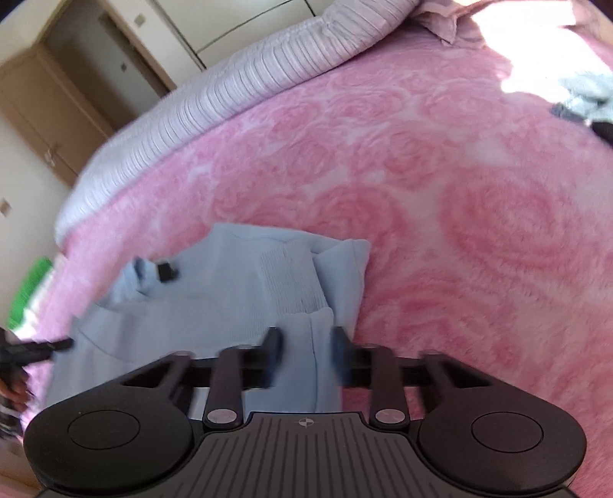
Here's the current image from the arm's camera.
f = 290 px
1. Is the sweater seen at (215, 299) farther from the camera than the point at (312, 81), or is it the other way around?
I think the point at (312, 81).
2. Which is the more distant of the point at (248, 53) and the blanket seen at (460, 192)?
The point at (248, 53) sits farther back.
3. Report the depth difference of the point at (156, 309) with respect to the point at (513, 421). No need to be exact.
22 cm behind.
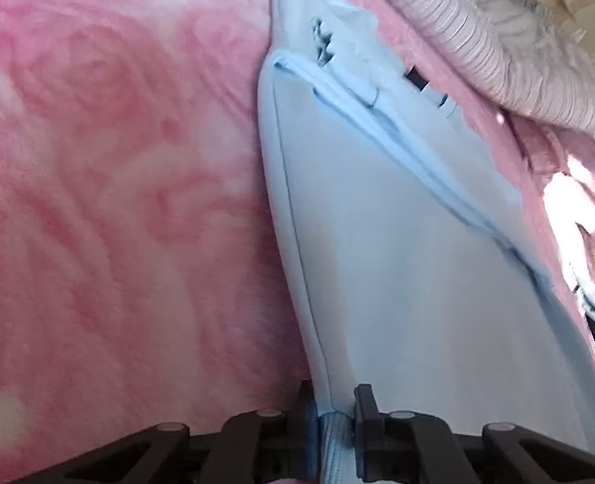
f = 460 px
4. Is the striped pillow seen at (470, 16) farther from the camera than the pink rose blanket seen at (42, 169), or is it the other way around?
I think the striped pillow.
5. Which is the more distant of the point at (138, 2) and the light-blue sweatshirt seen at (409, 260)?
The light-blue sweatshirt seen at (409, 260) sits farther back.
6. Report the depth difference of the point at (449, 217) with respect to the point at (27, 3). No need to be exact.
20 cm behind.
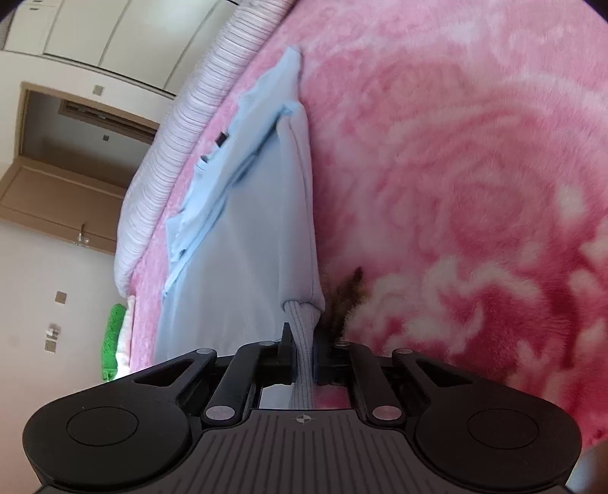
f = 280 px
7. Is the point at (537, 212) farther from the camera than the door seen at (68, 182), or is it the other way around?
I think the door seen at (68, 182).
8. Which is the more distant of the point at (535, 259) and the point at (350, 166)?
The point at (350, 166) sits farther back.
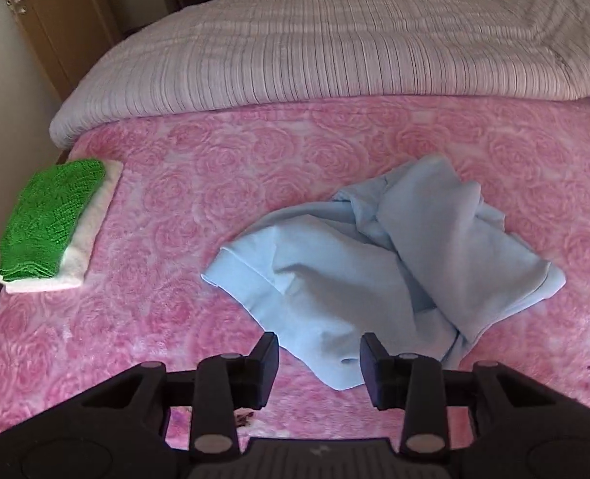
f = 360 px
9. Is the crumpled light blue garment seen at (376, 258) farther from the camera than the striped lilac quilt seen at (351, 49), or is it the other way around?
I think the striped lilac quilt.
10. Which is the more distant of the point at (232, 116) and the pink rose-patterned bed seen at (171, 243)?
The point at (232, 116) sits farther back.
